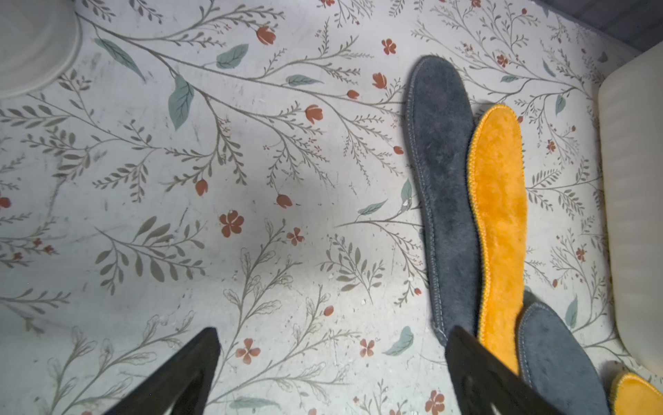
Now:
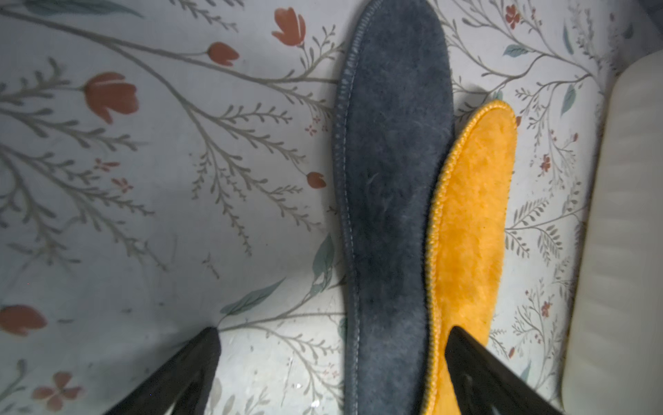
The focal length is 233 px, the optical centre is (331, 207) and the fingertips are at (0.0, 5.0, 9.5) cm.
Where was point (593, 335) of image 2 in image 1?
[629, 271]
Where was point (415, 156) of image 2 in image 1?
[453, 136]
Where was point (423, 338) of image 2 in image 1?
[475, 243]
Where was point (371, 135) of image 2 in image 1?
[426, 124]
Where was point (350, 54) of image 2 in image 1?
[410, 88]
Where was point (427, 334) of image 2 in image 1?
[478, 240]
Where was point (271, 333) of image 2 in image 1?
[382, 229]
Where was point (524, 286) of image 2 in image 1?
[553, 232]
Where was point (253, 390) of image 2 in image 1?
[376, 259]
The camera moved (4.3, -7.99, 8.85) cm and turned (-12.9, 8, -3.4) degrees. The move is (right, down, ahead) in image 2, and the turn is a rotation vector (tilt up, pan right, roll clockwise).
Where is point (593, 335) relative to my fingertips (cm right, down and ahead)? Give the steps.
Same point in image 1: (629, 271)
Lens distortion: small
With the camera's turn undone = (629, 271) rotated by (12.9, -8, 3.4) degrees = (545, 225)
Shift in y = 225 − 335 = -110 px
Pixels from centre = 225 − 207 = 18 px
Depth = (focal length × move down − pixels from centre × move ahead) ÷ shift = (233 × (-7.99) − 18 × 8.85) ÷ (-110) = (-1861.67 − 159.3) ÷ (-110) = -2020.97 ÷ (-110) = 18.4 cm
Right of the camera ≈ 20.8 cm
Down from the camera ≈ 9.5 cm
From the fingertips = (right, down, depth) − fingertips = (20.8, 9.5, 18.4) − (0.0, 5.0, 9.5) = (20.8, 4.5, 8.9) cm
Would closing now pinch that exact spot? no
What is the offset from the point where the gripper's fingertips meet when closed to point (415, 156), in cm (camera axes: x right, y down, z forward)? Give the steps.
Same point in image 1: (453, 136)
Lens distortion: small, but non-square pixels can throw off triangulation
Depth by eye ≈ 12.7 cm
Right of the camera ≈ 4.6 cm
Down from the camera ≈ -2.6 cm
From the fingertips = (right, down, depth) − fingertips = (4.6, -2.6, 12.7) − (0.0, 5.0, 9.5) = (4.6, -7.6, 3.2) cm
Would closing now pinch that exact spot? no
